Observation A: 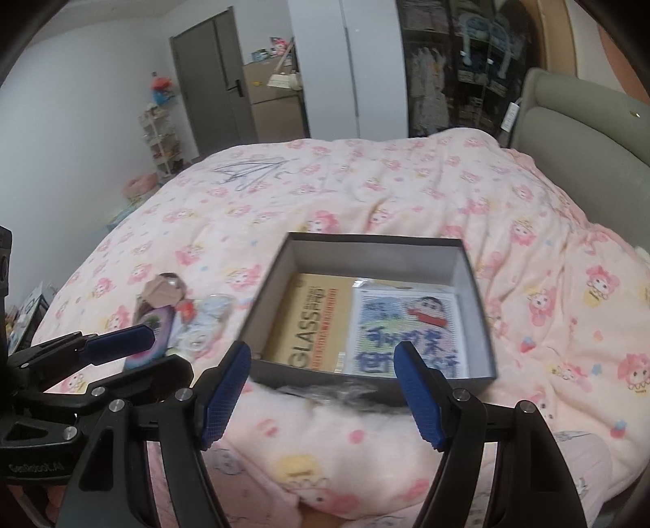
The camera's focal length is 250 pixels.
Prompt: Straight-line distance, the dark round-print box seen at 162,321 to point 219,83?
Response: 263 cm

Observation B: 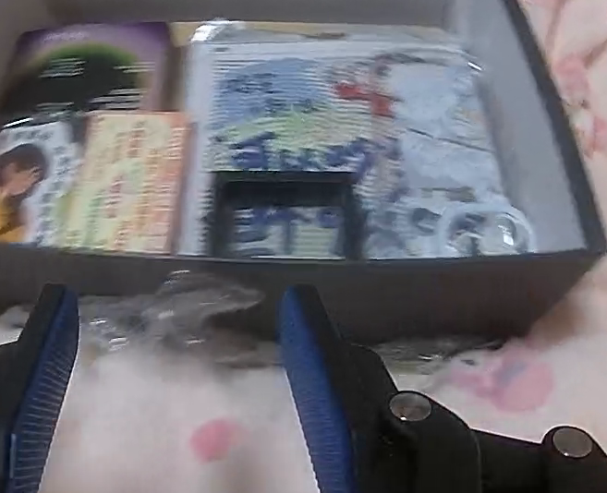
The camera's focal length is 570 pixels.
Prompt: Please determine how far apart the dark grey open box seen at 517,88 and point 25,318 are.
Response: 26 cm

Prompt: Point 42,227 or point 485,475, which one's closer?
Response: point 485,475

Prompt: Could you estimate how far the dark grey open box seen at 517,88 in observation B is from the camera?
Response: 27 cm

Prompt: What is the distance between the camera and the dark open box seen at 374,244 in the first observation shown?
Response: 40 cm

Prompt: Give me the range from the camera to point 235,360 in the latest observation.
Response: 23 cm

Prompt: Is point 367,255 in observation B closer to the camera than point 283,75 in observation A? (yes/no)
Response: yes

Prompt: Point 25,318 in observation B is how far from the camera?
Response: 23 cm

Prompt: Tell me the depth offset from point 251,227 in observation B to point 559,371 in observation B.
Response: -5 cm

